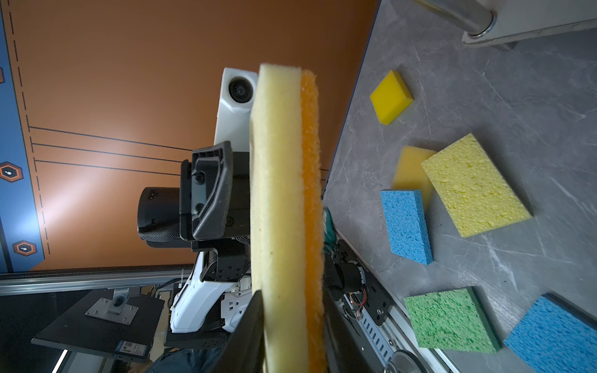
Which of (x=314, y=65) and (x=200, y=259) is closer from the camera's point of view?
(x=200, y=259)

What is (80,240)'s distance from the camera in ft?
1.881

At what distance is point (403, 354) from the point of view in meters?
0.384

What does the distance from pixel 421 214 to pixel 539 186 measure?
0.447 ft

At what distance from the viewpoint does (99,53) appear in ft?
1.470

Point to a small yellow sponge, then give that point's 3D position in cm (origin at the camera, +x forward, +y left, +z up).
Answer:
[391,96], at (44.3, -21.2, 16.7)

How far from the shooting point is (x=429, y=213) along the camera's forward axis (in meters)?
0.373

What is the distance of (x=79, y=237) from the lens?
22.44 inches

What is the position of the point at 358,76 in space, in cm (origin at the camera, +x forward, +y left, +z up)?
(59.6, -19.1, 27.7)

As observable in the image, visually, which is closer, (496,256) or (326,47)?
(496,256)

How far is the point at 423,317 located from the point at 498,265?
0.452 feet

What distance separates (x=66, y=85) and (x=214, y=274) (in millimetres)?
516

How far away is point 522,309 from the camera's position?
258mm

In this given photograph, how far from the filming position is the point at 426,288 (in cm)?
36.5

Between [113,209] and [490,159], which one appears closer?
[490,159]

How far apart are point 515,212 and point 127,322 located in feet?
2.944

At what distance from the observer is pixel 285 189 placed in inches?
3.01

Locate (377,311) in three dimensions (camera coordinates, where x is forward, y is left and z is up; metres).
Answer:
(0.445, -0.184, -0.260)
